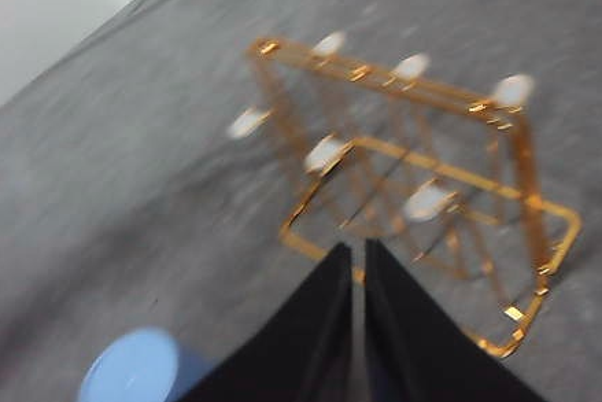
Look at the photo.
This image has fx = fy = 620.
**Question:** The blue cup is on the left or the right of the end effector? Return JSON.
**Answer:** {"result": "left"}

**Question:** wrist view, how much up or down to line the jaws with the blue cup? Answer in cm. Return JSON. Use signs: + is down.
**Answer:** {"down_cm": 17}

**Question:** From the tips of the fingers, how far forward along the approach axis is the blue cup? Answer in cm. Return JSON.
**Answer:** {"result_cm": 15}

